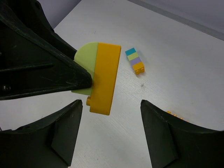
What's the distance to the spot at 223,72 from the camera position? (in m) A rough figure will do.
0.37
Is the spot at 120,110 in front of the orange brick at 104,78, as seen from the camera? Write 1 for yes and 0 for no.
0
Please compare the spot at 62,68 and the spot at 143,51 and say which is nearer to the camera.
spot at 62,68
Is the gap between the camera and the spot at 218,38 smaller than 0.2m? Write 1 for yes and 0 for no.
0
